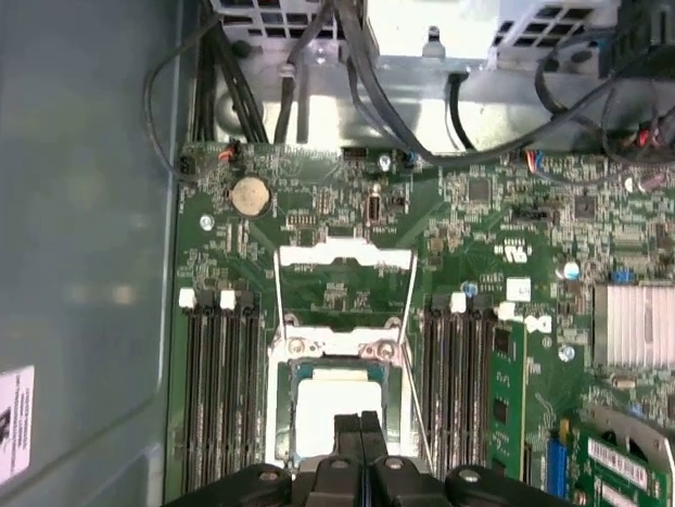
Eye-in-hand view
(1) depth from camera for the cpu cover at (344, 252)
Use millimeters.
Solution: Estimated at 228 mm.
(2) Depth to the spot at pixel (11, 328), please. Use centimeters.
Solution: About 11.4 cm.
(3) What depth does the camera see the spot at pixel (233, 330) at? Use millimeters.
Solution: About 225 mm from the camera.
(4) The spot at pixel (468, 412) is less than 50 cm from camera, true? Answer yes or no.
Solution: Yes
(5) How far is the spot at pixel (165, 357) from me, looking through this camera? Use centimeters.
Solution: Estimated at 22.2 cm.
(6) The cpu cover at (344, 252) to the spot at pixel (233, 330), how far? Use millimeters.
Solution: Approximately 71 mm.
